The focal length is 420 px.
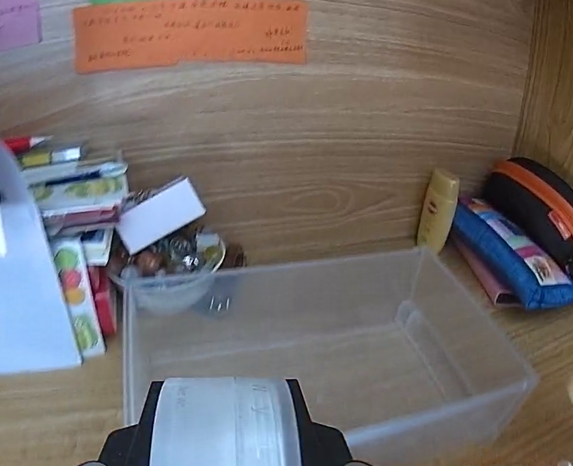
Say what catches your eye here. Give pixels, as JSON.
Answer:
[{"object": "empty clear plastic bin", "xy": [465, 352]}]

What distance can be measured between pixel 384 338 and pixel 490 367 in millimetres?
112

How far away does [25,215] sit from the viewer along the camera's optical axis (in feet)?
0.76

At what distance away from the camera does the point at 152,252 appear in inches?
13.53

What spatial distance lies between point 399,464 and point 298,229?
0.28 meters

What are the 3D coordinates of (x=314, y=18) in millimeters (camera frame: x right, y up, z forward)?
(32, 206, 366)

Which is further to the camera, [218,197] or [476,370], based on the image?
[218,197]

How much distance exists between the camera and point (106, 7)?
298mm

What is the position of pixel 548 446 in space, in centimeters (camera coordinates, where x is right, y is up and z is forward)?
(22.8, -16.5, 26.9)

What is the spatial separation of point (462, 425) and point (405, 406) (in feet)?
0.25

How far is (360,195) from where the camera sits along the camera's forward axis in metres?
0.48

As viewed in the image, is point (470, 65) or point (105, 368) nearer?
point (105, 368)

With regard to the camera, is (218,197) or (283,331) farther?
(218,197)

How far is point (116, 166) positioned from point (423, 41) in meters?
0.34

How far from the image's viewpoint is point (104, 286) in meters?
0.31

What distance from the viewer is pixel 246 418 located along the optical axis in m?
0.08

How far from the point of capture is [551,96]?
1.439 feet

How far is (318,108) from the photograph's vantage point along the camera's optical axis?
16.37 inches
